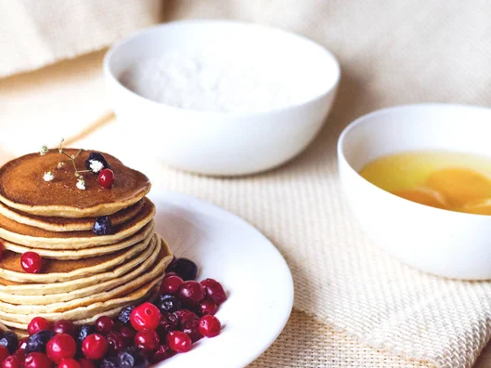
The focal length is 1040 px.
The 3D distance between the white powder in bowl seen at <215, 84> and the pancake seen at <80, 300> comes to 8.2 inches.
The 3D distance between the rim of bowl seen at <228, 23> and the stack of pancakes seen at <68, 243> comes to 10.2 inches.
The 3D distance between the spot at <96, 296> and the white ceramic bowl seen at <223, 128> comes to 5.9 inches.
